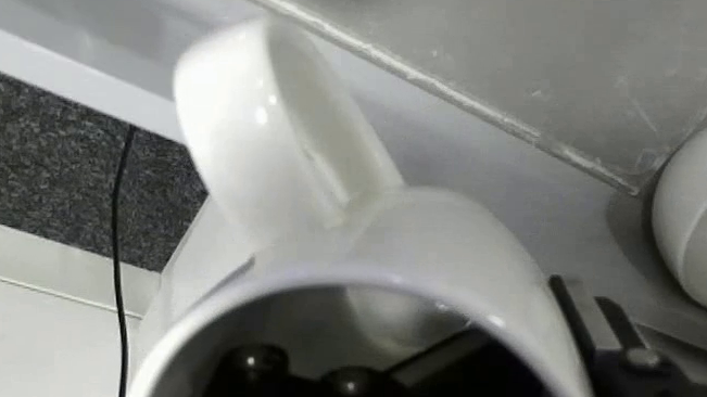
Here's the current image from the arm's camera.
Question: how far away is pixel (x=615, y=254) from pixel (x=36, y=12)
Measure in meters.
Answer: About 0.250 m.

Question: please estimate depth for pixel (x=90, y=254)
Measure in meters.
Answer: About 1.133 m.

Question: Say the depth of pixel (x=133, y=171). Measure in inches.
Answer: About 43.0 in.

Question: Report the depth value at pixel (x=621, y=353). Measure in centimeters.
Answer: About 12.3 cm.

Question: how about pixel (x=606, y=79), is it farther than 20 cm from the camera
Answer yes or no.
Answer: Yes.

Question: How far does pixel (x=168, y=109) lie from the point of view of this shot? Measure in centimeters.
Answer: About 22.4 cm.

